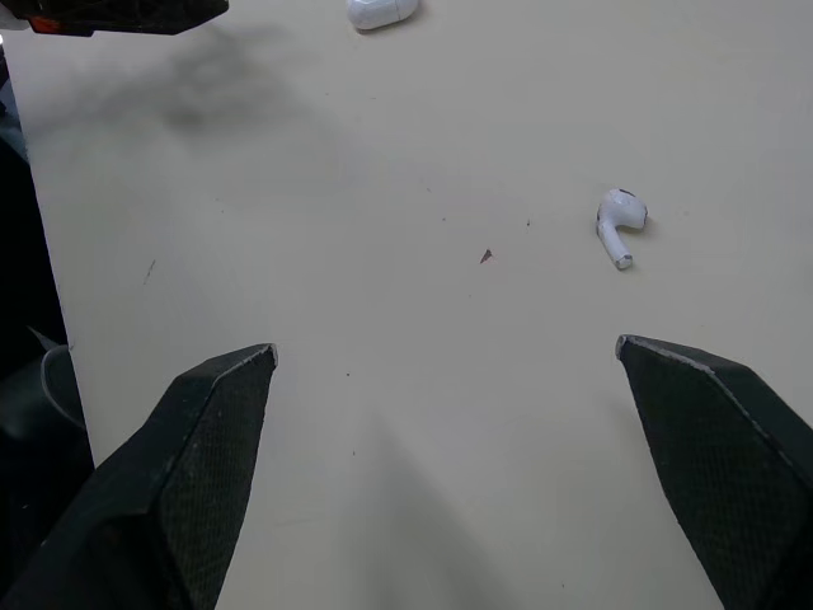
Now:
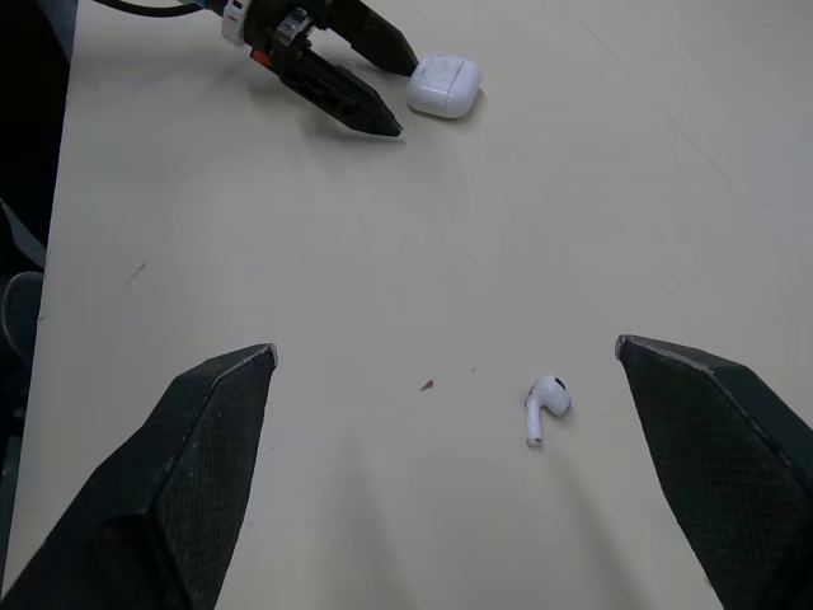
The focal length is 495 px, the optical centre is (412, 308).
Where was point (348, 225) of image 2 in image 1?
[341, 151]
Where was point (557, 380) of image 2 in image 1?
[622, 191]
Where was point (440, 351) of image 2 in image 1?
[483, 221]
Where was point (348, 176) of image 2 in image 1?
[323, 110]
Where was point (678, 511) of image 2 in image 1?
on the gripper
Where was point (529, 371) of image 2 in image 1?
[586, 202]
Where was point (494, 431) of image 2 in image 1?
[575, 270]
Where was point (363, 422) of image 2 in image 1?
[431, 315]
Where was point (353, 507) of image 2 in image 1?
[454, 397]
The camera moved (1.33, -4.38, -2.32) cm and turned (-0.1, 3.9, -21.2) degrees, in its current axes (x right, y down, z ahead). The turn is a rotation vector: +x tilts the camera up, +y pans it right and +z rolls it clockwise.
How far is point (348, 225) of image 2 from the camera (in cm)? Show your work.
In image 1: (341, 151)
Lens distortion: small
Without the rotation = (341, 151) rotated by (0.1, -3.9, 21.2) degrees = (370, 127)
Disparity in y = 127 - 225 = -98 px
Pixels from centre = 127 - 308 = -181 px
Depth = (focal length * move down - pixels from centre * move ahead) / disparity = (495 * (-4.38) - (-181) * (-2.32)) / (-98) = (-2168.1 - 419.92) / (-98) = -2588.02 / (-98) = 26.4 cm
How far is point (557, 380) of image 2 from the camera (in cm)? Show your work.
In image 1: (622, 191)
Lens distortion: small
Without the rotation = (622, 191) rotated by (0.1, -3.9, 21.2) degrees = (611, 269)
Disparity in y = 269 - 380 = -111 px
Pixels from centre = 269 - 308 = -39 px
Depth = (focal length * move down - pixels from centre * move ahead) / disparity = (495 * (-4.38) - (-39) * (-2.32)) / (-111) = (-2168.1 - 90.48) / (-111) = -2258.58 / (-111) = 20.3 cm
